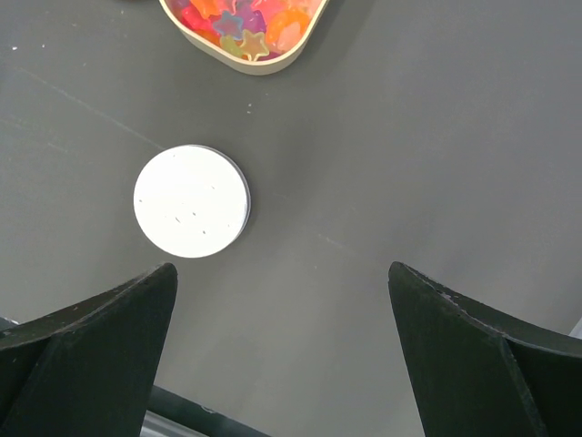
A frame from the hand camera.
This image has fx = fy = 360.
(1) teleop check: sideways distance from claw to the beige tray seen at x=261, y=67? A rough figure will do. Spell it out.
Solution: left fifteen millimetres
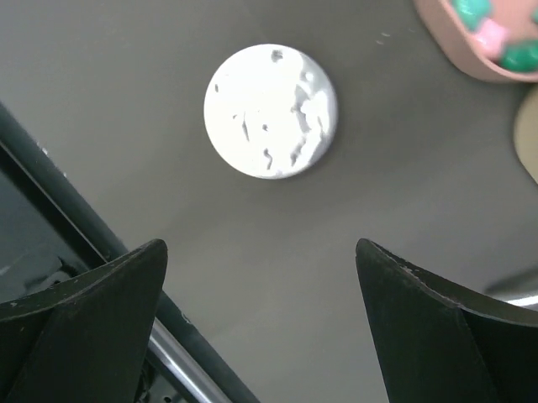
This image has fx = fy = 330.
(2) teleop check: sideways distance from claw to the pink tray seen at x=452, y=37? A rough figure will do. Spell it out.
Solution: right one hundred one millimetres
